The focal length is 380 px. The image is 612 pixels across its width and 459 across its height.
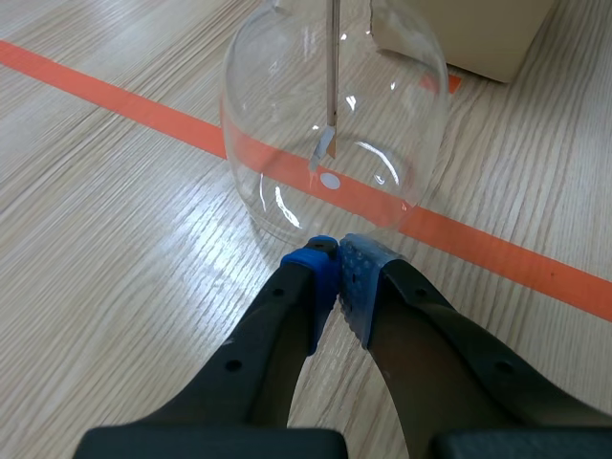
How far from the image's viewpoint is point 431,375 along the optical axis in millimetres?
91

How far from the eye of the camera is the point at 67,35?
0.956 feet

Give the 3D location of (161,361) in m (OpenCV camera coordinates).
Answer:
(-0.063, 0.053, 0.159)

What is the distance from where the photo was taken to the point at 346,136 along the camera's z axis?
219mm

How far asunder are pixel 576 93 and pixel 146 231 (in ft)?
0.904

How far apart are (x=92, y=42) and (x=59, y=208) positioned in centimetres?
16.1

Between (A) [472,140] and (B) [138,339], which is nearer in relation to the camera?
(B) [138,339]

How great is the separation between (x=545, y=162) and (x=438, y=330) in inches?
6.80

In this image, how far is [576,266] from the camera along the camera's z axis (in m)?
0.176

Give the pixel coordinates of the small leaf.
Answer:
(324, 142)

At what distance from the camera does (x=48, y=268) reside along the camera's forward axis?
7.21 inches

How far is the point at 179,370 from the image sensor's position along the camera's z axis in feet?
0.513

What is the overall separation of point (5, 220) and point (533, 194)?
28.3cm

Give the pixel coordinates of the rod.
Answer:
[332, 68]

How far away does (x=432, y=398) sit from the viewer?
0.091 meters

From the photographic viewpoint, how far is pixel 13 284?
7.05 inches

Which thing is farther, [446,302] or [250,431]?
[446,302]

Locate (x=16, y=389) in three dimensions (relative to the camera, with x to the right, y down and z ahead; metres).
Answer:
(-0.121, 0.063, 0.154)

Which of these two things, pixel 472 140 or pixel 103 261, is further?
pixel 472 140
